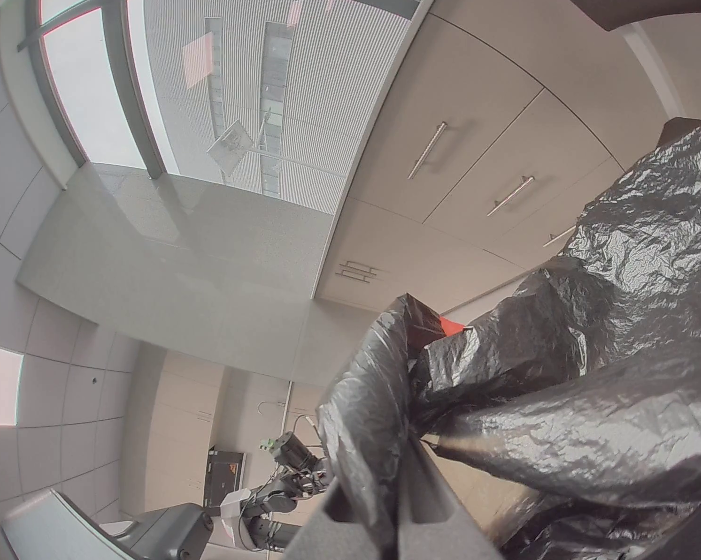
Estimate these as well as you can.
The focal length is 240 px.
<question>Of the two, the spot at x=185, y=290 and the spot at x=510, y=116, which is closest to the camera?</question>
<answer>The spot at x=510, y=116.</answer>
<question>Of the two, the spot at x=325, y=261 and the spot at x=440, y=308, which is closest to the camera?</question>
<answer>The spot at x=325, y=261.</answer>
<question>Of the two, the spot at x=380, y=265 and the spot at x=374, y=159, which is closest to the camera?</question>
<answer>The spot at x=374, y=159.</answer>
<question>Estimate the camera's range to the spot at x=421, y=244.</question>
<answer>743 millimetres.</answer>
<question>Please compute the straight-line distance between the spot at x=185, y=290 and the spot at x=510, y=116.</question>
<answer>1419 millimetres.</answer>
